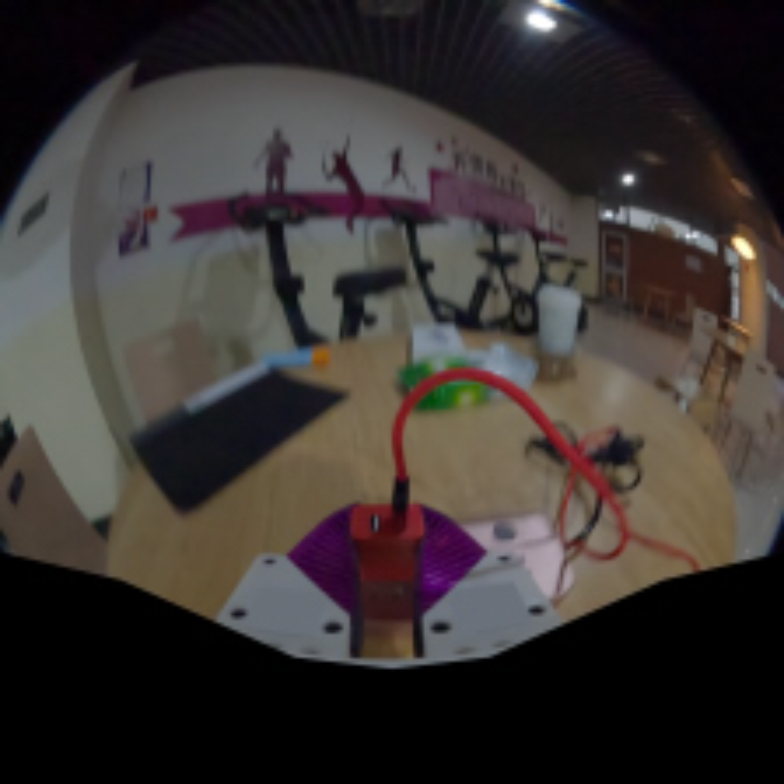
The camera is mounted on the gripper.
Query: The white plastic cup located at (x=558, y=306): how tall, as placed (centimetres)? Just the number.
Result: 15.0
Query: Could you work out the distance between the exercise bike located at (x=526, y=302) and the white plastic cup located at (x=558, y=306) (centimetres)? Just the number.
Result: 268.7
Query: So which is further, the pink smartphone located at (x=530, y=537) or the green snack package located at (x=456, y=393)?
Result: green snack package
